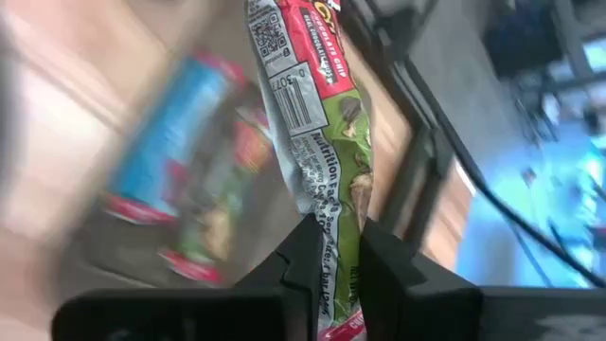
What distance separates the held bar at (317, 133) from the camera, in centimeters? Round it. about 9 cm
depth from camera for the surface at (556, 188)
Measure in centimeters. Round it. about 359 cm
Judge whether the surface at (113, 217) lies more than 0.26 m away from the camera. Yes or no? no
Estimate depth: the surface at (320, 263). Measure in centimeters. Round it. about 9 cm
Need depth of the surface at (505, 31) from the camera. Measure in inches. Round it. about 101 in
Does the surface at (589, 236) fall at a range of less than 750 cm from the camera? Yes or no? yes
